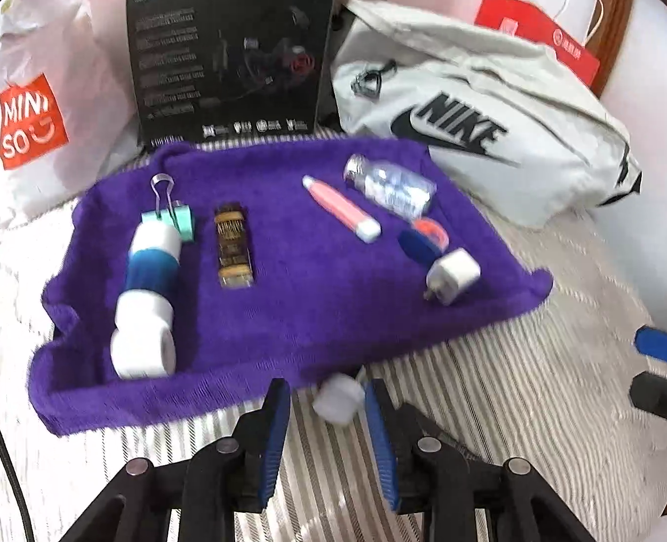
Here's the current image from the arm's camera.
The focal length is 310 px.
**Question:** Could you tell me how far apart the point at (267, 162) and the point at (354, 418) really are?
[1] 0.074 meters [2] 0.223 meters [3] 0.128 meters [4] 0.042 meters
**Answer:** [2] 0.223 meters

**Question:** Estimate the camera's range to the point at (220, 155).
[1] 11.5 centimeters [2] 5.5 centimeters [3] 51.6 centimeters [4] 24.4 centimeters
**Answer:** [4] 24.4 centimeters

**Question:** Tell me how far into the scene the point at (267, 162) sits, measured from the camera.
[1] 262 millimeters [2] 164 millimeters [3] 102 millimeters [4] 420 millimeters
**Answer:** [1] 262 millimeters

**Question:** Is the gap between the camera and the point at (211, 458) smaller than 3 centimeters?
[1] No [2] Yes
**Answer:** [1] No

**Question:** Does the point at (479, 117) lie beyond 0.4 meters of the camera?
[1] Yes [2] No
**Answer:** [2] No

